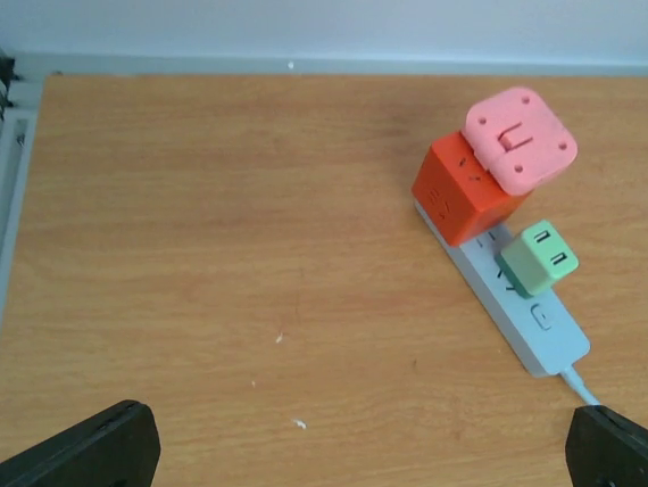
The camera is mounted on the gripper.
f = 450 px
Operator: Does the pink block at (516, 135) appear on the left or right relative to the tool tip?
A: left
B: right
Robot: B: right
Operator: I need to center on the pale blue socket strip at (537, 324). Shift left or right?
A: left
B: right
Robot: B: right
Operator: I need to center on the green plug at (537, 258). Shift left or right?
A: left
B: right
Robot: B: right
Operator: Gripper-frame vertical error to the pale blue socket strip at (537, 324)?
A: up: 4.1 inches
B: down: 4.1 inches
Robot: B: down: 4.1 inches
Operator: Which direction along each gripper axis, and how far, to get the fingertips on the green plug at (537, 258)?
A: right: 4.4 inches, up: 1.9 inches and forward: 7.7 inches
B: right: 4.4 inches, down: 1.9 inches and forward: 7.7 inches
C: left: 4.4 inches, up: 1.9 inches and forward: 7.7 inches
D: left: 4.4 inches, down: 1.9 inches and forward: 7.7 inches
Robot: B: right: 4.4 inches, down: 1.9 inches and forward: 7.7 inches
